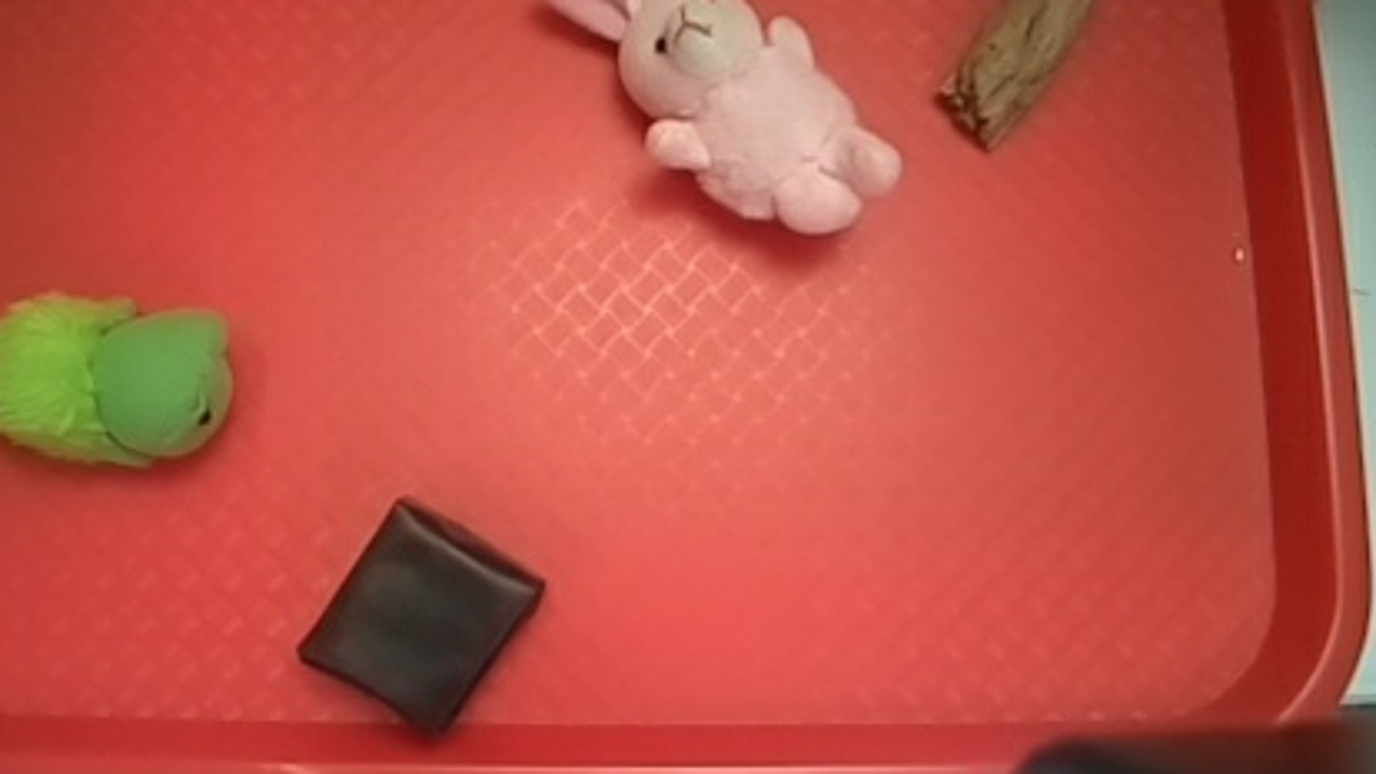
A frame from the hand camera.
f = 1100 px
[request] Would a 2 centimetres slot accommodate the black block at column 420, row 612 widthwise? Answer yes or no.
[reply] no
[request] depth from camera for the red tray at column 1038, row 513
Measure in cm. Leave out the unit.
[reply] 29.7
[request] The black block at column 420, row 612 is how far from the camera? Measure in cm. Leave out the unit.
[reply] 26.6
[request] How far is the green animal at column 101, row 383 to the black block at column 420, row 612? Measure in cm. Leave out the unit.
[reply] 9.7
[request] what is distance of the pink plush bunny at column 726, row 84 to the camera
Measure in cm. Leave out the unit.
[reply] 27.8
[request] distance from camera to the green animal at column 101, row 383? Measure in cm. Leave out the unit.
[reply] 26.9
